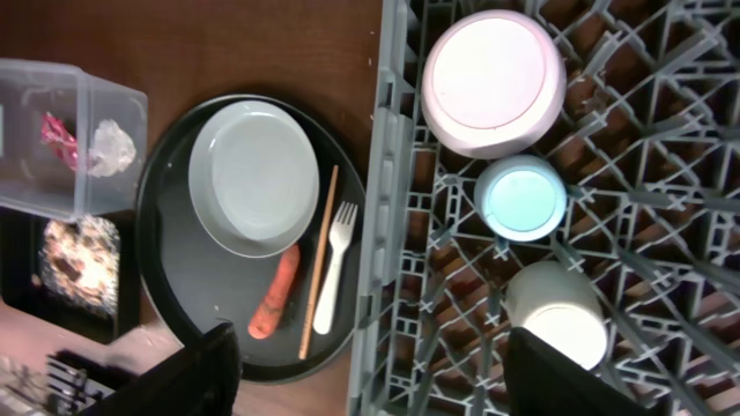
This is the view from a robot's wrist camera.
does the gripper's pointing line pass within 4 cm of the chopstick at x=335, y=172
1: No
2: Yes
1

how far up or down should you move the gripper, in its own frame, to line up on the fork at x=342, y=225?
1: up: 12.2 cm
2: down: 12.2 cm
2

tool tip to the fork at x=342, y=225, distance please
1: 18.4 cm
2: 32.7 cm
2

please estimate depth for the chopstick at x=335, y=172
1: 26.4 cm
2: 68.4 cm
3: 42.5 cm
3

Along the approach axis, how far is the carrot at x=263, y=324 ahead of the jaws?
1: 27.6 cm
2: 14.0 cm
1

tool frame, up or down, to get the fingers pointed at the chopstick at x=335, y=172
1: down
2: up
1

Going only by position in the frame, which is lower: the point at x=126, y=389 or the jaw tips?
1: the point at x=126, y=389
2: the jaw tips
1

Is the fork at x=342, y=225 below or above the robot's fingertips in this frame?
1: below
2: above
2

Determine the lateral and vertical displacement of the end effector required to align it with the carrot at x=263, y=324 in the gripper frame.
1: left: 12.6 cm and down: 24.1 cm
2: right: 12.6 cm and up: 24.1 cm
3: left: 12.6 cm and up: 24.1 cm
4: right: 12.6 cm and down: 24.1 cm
1

